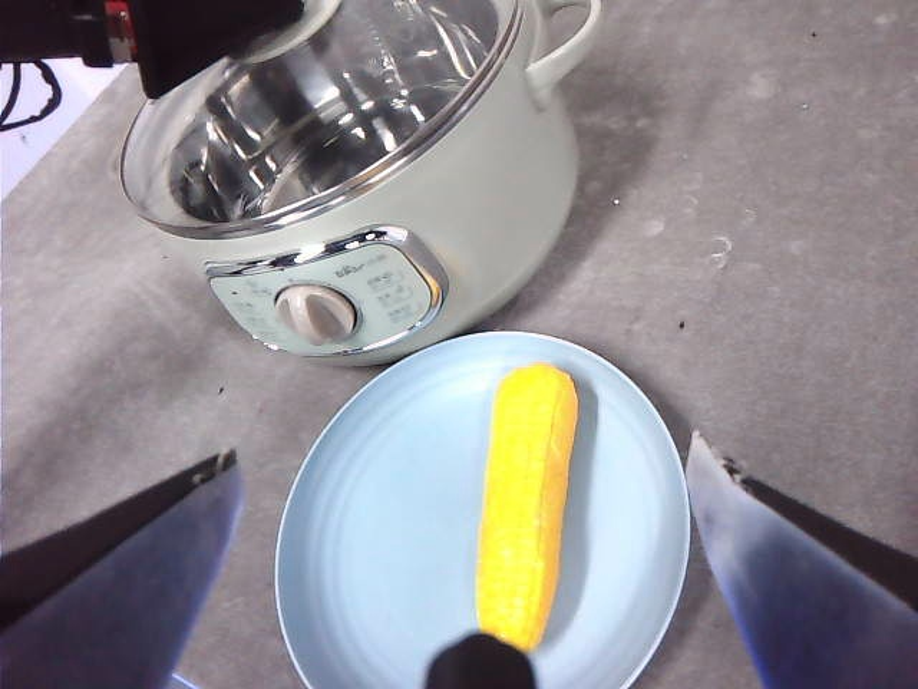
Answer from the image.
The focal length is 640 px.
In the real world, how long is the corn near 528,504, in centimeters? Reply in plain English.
The estimated length of the corn near 528,504 is 12.3 centimeters.
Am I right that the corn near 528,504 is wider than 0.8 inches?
yep
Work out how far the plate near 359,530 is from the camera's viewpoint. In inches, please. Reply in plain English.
The plate near 359,530 lies at roughly 13.3 inches from the camera.
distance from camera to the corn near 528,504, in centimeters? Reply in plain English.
The z-distance from the camera to the corn near 528,504 is 27.8 centimeters.
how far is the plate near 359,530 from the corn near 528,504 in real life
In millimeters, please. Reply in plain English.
The corn near 528,504 and the plate near 359,530 sit about 107 millimeters from each other.
